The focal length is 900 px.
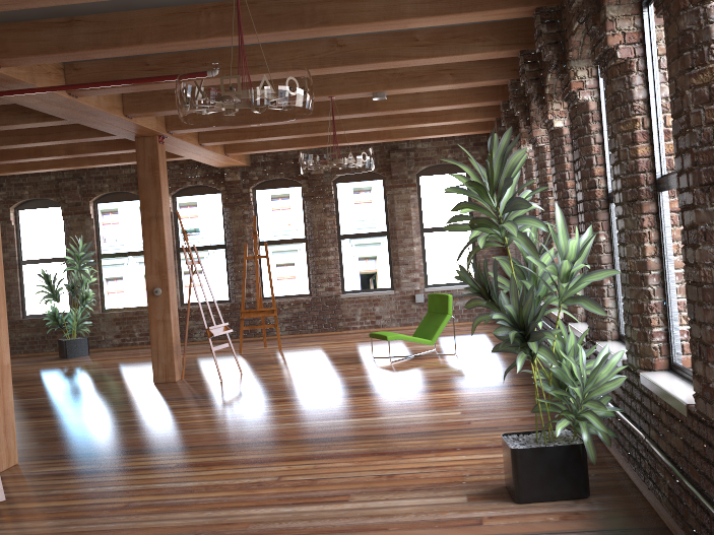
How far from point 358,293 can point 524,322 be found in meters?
11.0

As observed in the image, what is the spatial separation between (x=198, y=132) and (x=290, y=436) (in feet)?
21.1

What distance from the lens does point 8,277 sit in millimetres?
16564

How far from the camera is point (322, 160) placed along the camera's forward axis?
30.4 feet

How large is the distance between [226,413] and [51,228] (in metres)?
9.30

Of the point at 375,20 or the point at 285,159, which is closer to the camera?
the point at 375,20

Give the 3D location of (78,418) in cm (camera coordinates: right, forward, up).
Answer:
(-278, 914, -151)

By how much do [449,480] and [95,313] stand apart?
12065mm

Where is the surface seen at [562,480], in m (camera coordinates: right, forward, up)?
(1.13, 4.98, -1.18)

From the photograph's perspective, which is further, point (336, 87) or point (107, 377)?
point (107, 377)

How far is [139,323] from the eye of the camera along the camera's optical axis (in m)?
16.3

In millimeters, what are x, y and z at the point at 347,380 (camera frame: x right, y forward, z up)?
(-101, 10248, -1276)

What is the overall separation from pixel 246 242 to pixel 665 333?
11833mm

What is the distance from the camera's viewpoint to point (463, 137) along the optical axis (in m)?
15.6

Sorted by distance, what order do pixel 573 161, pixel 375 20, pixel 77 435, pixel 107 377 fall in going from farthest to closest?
1. pixel 107 377
2. pixel 77 435
3. pixel 573 161
4. pixel 375 20

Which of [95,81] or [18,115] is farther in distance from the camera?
[18,115]

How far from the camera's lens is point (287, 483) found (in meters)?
5.88

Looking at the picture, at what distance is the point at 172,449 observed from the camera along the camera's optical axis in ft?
23.9

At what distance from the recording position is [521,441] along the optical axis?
529 cm

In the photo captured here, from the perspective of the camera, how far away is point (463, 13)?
21.2ft

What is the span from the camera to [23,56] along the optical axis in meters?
6.82

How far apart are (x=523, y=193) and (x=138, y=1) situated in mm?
3254

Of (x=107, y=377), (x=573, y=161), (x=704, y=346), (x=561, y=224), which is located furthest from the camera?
(x=107, y=377)
